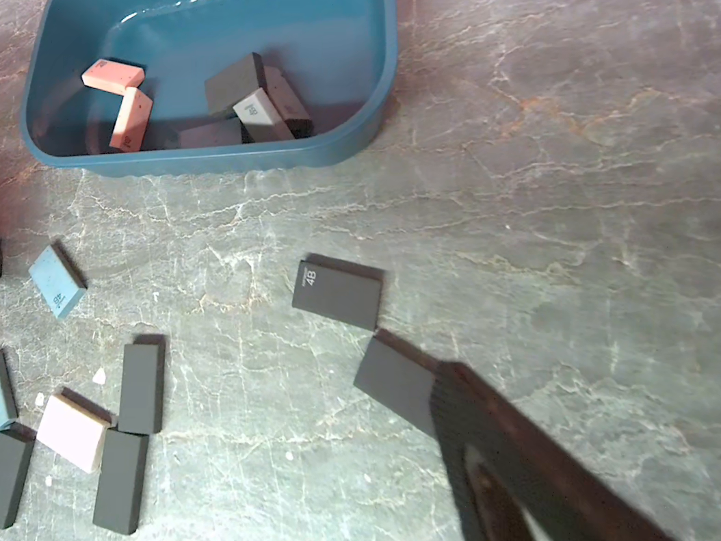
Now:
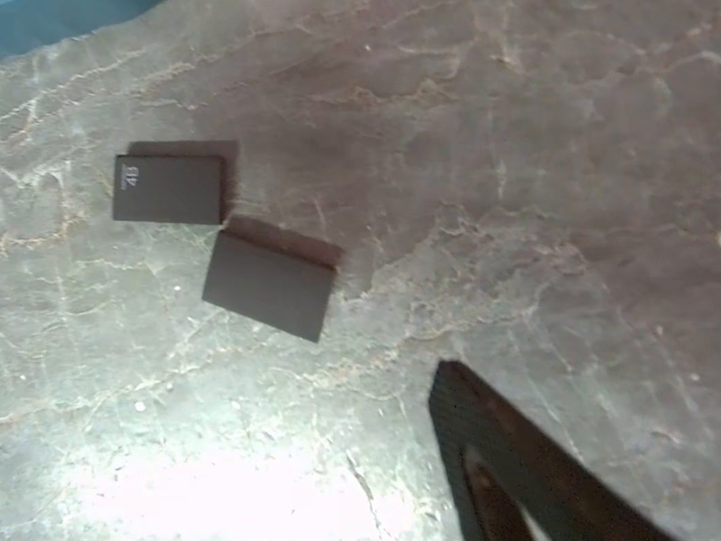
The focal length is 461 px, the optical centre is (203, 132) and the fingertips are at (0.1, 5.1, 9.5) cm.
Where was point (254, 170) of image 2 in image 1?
[404, 297]
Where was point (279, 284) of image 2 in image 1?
[417, 390]
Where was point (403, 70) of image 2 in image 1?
[536, 251]
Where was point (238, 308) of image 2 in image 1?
[382, 401]
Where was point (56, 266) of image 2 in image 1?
[239, 329]
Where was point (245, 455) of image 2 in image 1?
[370, 521]
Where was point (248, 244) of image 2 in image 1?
[395, 352]
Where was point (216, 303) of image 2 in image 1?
[364, 391]
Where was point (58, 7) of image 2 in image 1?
[290, 157]
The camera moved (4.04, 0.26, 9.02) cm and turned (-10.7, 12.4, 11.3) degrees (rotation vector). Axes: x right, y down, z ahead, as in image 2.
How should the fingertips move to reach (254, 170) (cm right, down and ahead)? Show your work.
Same point in image 1: (404, 297)
Lens distortion: small
Without the rotation = (404, 297) rotated by (10.7, -12.4, -11.3) degrees = (306, 169)
Shift in x = 306 - 254 = 52 px
Pixels from centre = 306 - 203 = 103 px
Depth = (focal length × move right - pixels from centre × move ahead) / shift = (461 × 4.04 - 103 × 9.02) / 52 = (1862.44 - 929.06) / 52 = 933.38 / 52 = 17.9 cm
Right of the camera = (x - centre x) × depth / focal length = (254 - 203) × 17.9 / 461 = 2.0 cm
Down from the camera = (y - centre y) × depth / focal length = (170 - 132) × 17.9 / 461 = 1.5 cm
Offset = (right, down, depth) - fingertips = (2.0, 1.5, 17.9) - (0.1, 5.1, 9.5) = (1.9, -3.6, 8.4) cm
Between the fingers? no
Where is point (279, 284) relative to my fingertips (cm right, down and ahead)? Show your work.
Same point in image 1: (417, 390)
Lens distortion: small
Without the rotation = (417, 390) rotated by (10.7, -12.4, -11.3) degrees = (326, 242)
Shift in x = 326 - 279 = 47 px
Pixels from centre = 326 - 203 = 123 px
Depth = (focal length × move right - pixels from centre × move ahead) / shift = (461 × 4.04 - 123 × 9.02) / 47 = (1862.44 - 1109.46) / 47 = 752.98 / 47 = 16.0 cm
Right of the camera ≈ 2.6 cm
Down from the camera ≈ 4.9 cm
Offset = (right, down, depth) - fingertips = (2.6, 4.9, 16.0) - (0.1, 5.1, 9.5) = (2.5, -0.2, 6.5) cm
Between the fingers? no
